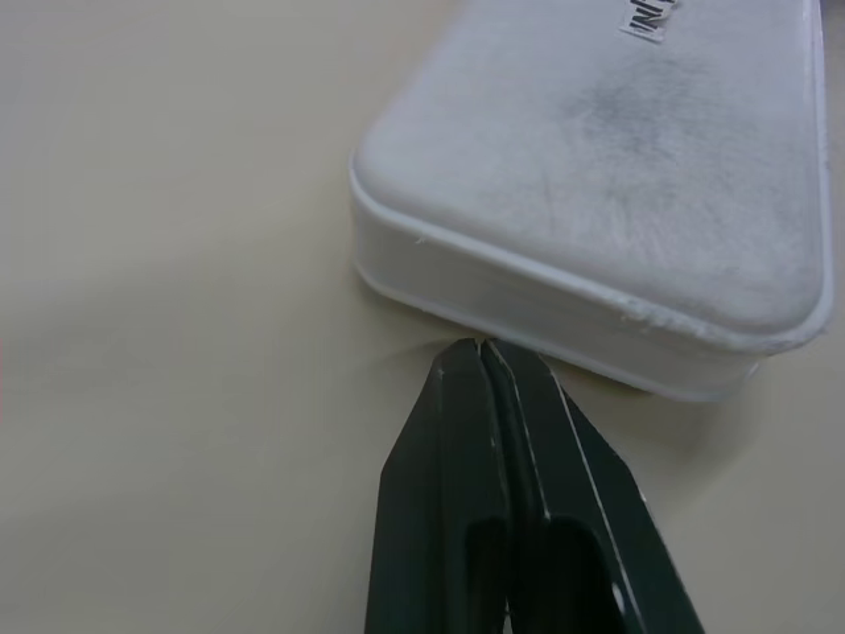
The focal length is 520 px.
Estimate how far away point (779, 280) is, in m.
0.082
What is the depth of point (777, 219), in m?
0.089
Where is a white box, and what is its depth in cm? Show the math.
Pixel: (588, 192)
Edge pixels: (354, 200), (828, 200)
Apparent size = 828 − 354 = 474 px
Physical size ≈ 8.7 cm
Distance from the camera = focal length × physical size ÷ apparent size = 520 × 8.7 ÷ 474 = 9.5 cm
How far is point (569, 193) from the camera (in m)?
0.089
